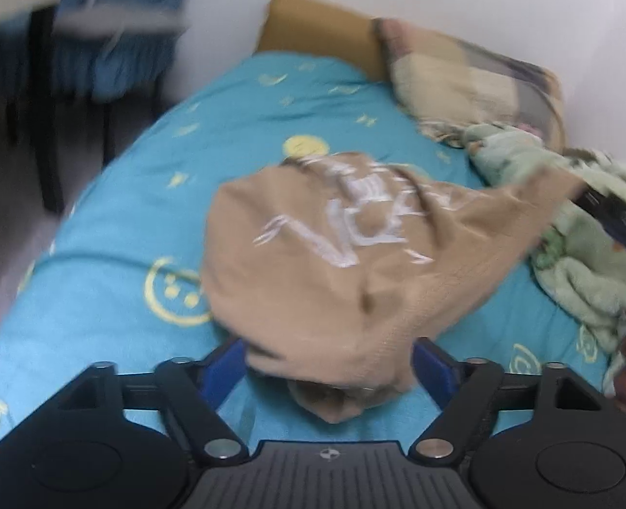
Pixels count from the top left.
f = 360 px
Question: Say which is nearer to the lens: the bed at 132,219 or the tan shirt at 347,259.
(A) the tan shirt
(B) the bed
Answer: A

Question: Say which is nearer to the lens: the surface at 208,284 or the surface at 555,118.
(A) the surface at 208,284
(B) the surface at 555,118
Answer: A

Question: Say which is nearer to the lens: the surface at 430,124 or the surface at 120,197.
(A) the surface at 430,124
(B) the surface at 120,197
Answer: B

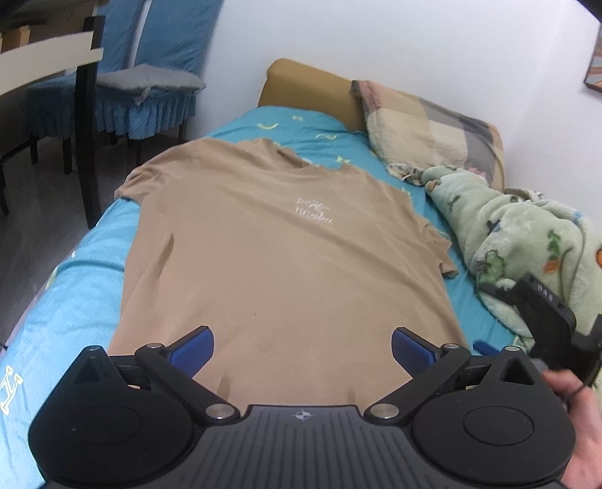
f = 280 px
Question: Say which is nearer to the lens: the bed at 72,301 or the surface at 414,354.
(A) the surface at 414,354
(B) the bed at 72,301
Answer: A

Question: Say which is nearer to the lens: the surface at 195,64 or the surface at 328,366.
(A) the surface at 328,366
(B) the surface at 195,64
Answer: A

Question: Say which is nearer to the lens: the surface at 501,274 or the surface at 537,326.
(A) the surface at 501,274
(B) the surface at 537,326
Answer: B

